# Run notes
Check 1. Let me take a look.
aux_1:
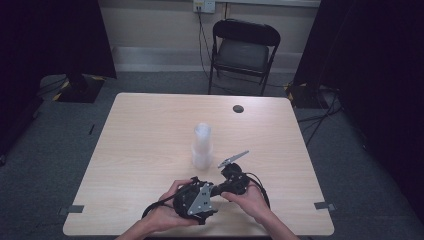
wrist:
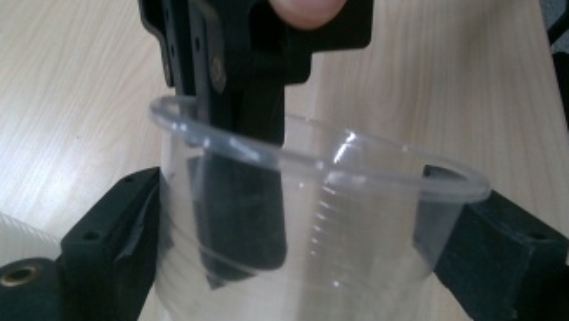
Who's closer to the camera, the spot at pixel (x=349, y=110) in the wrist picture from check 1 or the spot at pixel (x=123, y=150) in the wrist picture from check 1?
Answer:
the spot at pixel (x=349, y=110) in the wrist picture from check 1
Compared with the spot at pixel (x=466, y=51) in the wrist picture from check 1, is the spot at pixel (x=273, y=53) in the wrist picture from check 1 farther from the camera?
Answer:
no
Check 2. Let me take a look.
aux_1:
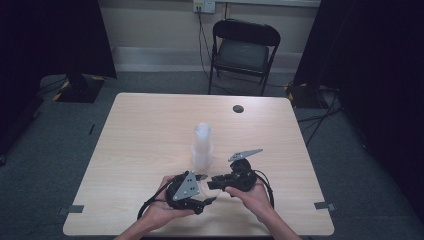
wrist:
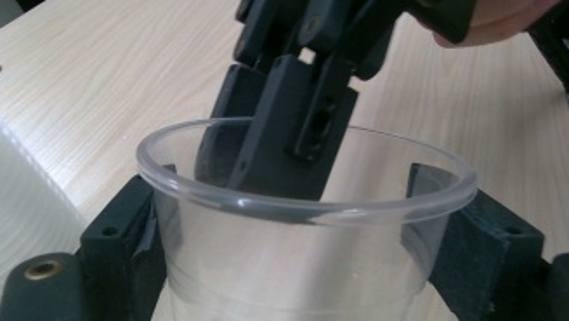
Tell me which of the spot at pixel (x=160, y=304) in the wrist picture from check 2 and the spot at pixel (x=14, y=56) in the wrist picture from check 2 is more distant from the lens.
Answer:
the spot at pixel (x=14, y=56) in the wrist picture from check 2
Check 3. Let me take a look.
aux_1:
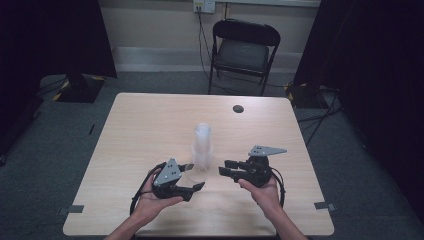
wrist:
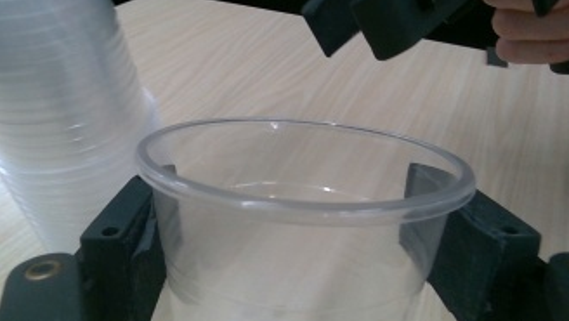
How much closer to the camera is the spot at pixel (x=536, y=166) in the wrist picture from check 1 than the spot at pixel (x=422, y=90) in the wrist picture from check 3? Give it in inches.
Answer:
8.4 inches
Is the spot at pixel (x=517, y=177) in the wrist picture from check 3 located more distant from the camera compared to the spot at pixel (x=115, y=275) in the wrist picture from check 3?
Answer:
yes
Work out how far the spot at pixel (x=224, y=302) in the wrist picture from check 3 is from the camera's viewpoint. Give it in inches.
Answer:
2.7 inches
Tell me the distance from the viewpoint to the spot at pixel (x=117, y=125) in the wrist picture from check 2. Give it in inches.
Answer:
11.1 inches
